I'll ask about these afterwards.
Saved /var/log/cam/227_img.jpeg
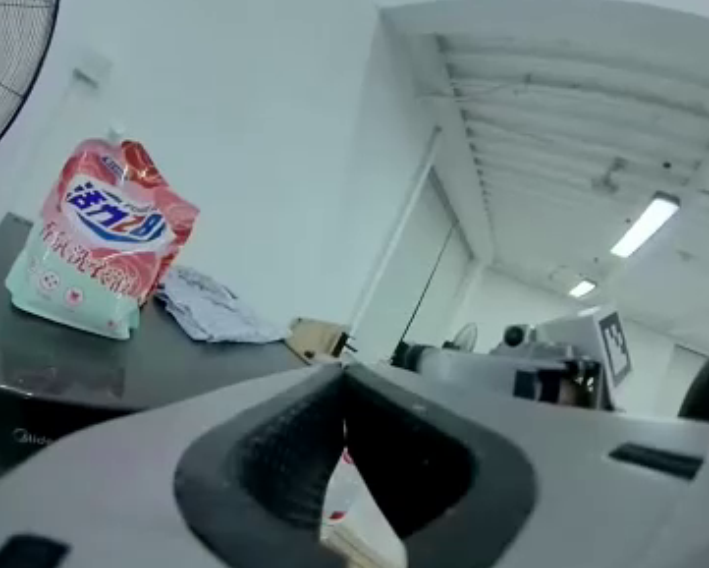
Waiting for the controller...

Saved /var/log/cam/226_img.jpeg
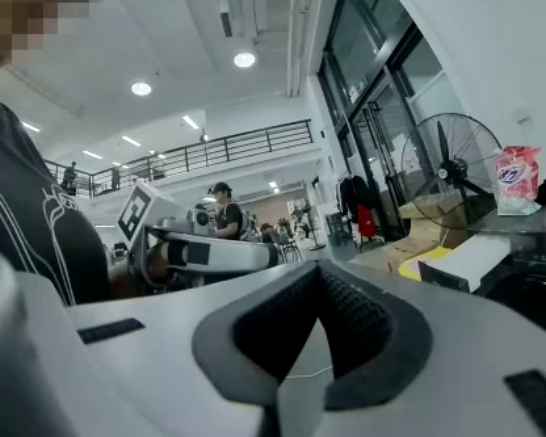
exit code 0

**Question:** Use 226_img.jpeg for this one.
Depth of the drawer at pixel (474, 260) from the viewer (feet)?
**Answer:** 1.4

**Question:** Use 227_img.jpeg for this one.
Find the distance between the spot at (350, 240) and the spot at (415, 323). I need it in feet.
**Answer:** 7.1

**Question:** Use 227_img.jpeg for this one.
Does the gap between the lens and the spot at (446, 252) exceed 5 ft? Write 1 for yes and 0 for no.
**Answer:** 1

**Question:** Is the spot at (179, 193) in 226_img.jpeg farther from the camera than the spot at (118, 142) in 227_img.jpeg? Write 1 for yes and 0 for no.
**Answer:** 1

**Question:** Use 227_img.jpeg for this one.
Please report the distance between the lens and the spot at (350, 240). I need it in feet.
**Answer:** 5.8

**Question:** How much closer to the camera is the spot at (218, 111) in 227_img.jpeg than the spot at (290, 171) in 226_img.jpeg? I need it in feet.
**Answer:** 17.5

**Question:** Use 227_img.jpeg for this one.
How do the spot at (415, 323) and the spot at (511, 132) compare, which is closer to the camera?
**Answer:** spot at (511, 132)

